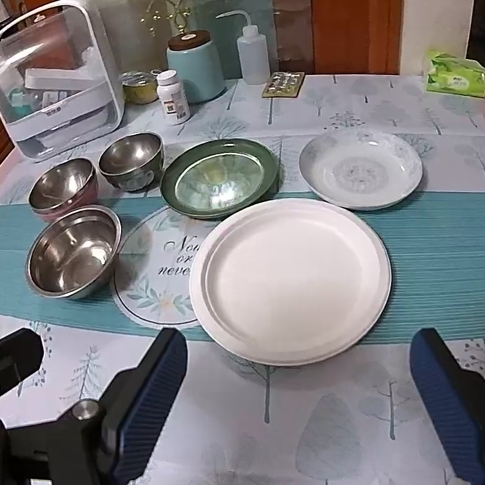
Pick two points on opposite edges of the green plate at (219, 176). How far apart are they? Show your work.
Physical size ≈ 17.3 cm
Opposite edges: (166, 203), (272, 152)
Size in the image = sqrt((272 - 166)^2 + (203 - 152)^2) = 118 px
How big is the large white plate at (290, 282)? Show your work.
Physical size ≈ 22.4 cm
Opposite edges: (189, 282), (391, 282)
Size in the image = 391 - 189 = 202 px
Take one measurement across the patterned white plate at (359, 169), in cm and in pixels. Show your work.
Physical size ≈ 17.9 cm
Opposite edges: (299, 169), (424, 169)
Size in the image = 424 - 299 = 125 px
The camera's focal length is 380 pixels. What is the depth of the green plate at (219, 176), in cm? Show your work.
Distance from the camera = focal length * physical size / size in the image = 380 * 17.3 / 118 = 55.7 cm
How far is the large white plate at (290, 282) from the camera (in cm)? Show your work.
Distance from the camera = focal length * physical size / size in the image = 380 * 22.4 / 202 = 42.1 cm
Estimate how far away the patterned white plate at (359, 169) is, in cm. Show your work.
Distance from the camera = focal length * physical size / size in the image = 380 * 17.9 / 125 = 54.4 cm
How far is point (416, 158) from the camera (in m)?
0.52
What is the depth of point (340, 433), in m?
0.31
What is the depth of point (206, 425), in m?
0.32
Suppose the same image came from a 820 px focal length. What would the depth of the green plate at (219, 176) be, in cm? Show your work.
Distance from the camera = focal length * physical size / size in the image = 820 * 17.3 / 118 = 120.2 cm
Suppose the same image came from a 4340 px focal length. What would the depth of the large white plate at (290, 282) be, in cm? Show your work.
Distance from the camera = focal length * physical size / size in the image = 4340 * 22.4 / 202 = 481.3 cm
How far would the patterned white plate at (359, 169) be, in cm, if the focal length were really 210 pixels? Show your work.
Distance from the camera = focal length * physical size / size in the image = 210 * 17.9 / 125 = 30.1 cm
